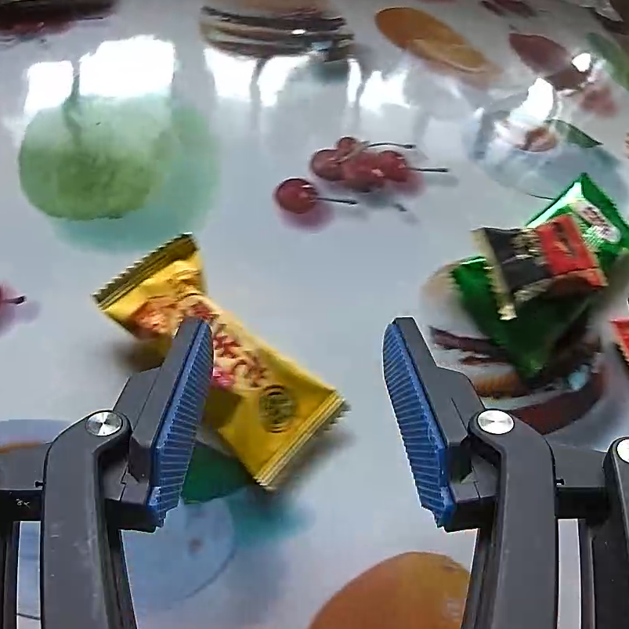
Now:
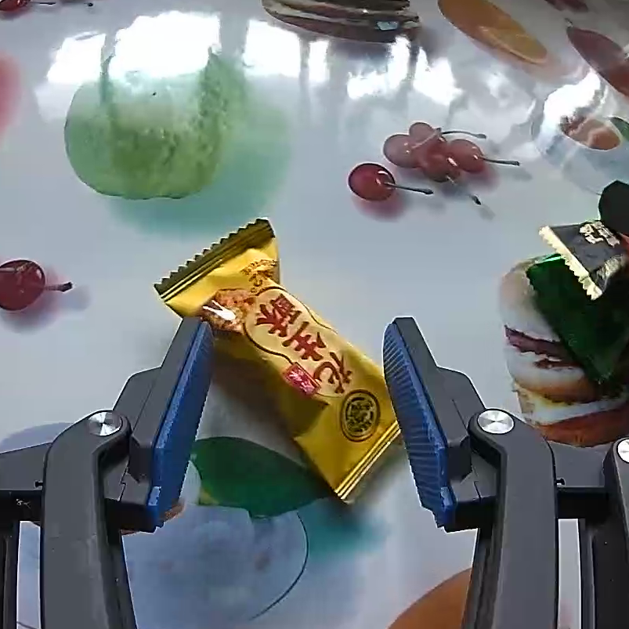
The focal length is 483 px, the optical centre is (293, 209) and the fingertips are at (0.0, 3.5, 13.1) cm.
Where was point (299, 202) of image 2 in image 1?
[226, 217]
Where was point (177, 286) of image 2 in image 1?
[113, 295]
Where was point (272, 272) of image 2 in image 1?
[194, 280]
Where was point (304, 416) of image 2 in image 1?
[223, 409]
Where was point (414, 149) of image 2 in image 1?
[341, 162]
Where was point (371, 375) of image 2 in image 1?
[287, 371]
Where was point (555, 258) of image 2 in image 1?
[482, 259]
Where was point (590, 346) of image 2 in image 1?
[519, 342]
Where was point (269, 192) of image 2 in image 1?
[197, 209]
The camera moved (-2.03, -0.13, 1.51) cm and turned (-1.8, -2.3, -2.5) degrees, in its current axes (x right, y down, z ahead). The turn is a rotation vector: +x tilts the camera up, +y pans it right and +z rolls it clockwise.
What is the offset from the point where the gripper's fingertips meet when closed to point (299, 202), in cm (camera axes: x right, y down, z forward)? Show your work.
Same point in image 1: (226, 217)
Lens distortion: small
Corrected for the turn = (226, 217) rotated by (1.8, 2.3, 2.5) degrees = (246, 199)
Shift in x = 246 - 299 = -53 px
Pixels from centre = 246 - 293 = -47 px
Depth = (focal length * move right - pixels from centre * move ahead) / shift = (483 * (-2.03) - (-47) * 1.51) / (-53) = (-980.49 - (-70.97)) / (-53) = -909.52 / (-53) = 17.2 cm
Right of the camera = (x - centre x) * depth / focal length = (299 - 293) * 17.2 / 483 = 0.2 cm
Down from the camera = (y - centre y) * depth / focal length = (202 - 209) * 17.2 / 483 = -0.2 cm
Offset = (right, down, depth) - fingertips = (0.2, -0.2, 17.2) - (0.0, 3.5, 13.1) = (0.2, -3.7, 4.1) cm
Between the fingers? no
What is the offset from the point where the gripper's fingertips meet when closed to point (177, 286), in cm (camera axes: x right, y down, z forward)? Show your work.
Same point in image 1: (113, 295)
Lens distortion: too large to triangulate
Estimated depth: about 13.5 cm
Right of the camera = (x - centre x) * depth / focal length = (177 - 293) * 13.5 / 483 = -3.2 cm
Down from the camera = (y - centre y) * depth / focal length = (286 - 209) * 13.5 / 483 = 2.2 cm
Offset = (right, down, depth) - fingertips = (-3.2, 2.2, 13.5) - (0.0, 3.5, 13.1) = (-3.2, -1.3, 0.4) cm
Between the fingers? maybe
